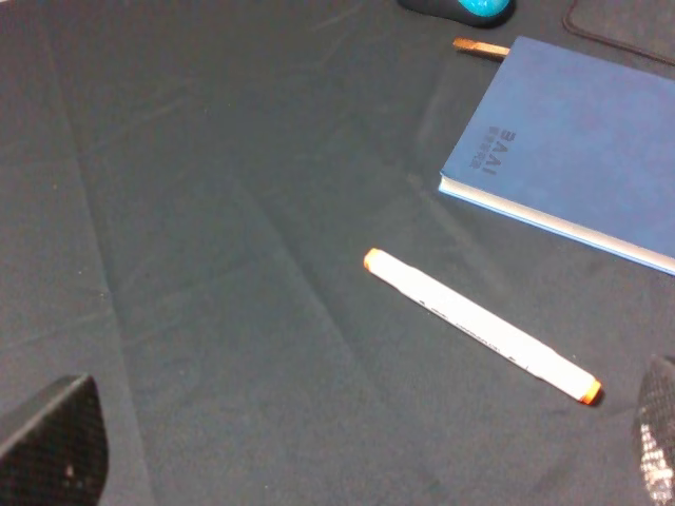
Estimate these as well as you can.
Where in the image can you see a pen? [480, 328]
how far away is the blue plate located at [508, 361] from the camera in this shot I can't tell, because I don't see any blue plate.
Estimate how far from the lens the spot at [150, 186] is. Maybe 468 mm.
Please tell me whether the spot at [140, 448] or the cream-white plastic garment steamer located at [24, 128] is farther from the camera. I can't answer that: there isn't a cream-white plastic garment steamer in the photo.
